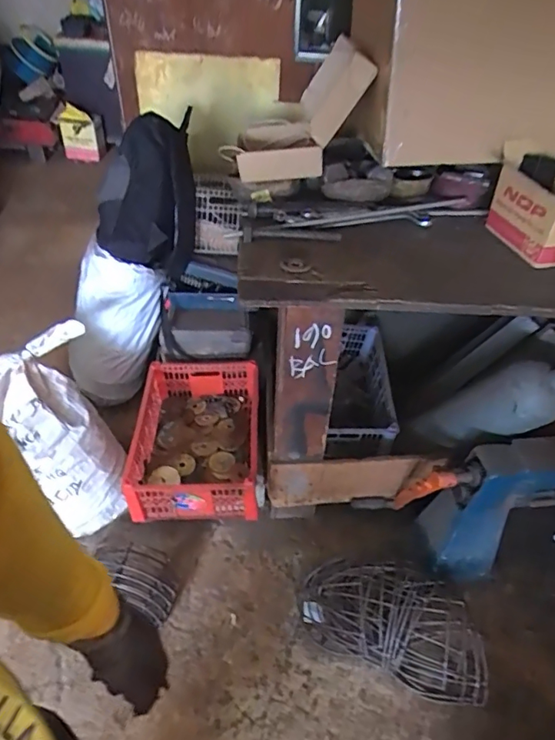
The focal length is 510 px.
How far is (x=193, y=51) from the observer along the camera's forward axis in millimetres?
1527

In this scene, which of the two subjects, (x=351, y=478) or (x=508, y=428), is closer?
(x=508, y=428)

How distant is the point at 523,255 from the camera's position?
1.099 meters

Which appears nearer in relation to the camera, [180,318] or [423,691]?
[423,691]

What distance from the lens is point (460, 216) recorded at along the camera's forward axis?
1263mm

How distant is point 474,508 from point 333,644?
0.459 m

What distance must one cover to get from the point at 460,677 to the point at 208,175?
1.582 meters

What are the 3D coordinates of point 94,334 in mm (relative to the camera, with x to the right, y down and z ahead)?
(-536, -105, 1502)

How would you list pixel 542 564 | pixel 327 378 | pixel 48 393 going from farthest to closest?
pixel 542 564 → pixel 48 393 → pixel 327 378

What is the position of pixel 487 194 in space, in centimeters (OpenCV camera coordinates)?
(50.3, -42.0, 122.5)

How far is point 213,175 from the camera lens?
1.693 meters

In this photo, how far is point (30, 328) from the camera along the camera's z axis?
2.261m

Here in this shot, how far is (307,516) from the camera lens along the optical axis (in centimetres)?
146.3

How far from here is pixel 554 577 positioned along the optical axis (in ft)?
4.473

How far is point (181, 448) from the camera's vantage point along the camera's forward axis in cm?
139.9

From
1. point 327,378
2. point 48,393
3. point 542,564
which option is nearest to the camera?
point 327,378

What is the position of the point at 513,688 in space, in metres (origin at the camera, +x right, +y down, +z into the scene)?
(0.538, 0.727, 1.168)

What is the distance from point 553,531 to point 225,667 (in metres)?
0.964

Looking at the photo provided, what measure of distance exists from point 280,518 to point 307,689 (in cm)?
43.5

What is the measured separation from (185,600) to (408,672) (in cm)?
55.2

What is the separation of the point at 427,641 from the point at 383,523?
329 millimetres

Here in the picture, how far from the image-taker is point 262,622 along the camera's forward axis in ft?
4.124

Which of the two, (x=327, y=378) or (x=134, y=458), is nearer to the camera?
(x=327, y=378)
